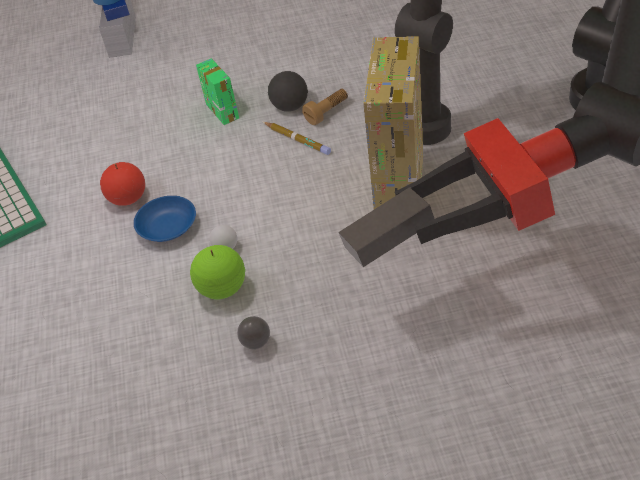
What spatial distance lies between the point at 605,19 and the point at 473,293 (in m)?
0.47

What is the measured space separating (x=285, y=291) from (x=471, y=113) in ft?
1.49

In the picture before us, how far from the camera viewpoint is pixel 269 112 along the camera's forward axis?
1486mm

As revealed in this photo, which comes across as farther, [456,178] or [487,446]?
[456,178]

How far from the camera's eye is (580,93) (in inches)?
54.09

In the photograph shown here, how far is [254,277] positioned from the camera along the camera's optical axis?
48.62 inches

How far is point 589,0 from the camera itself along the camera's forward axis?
160.5cm

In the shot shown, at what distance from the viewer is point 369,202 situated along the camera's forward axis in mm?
1311

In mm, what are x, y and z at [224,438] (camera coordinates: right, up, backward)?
(-115, -240, -1062)

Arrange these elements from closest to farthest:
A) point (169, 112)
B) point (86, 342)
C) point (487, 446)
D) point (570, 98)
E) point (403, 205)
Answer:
point (487, 446)
point (403, 205)
point (86, 342)
point (570, 98)
point (169, 112)

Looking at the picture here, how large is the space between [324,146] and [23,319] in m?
0.52

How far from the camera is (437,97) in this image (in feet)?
4.40

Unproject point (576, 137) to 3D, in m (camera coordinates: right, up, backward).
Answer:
(0.310, 0.124, -1.064)

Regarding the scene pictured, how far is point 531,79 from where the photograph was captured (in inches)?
57.77

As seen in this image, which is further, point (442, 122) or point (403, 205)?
point (442, 122)

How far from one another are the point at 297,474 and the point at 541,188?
1.433 feet

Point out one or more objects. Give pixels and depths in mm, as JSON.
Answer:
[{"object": "bowl", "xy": [164, 218], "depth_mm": 1332}, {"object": "block", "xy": [118, 33], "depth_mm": 1618}]

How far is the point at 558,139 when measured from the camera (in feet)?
3.51
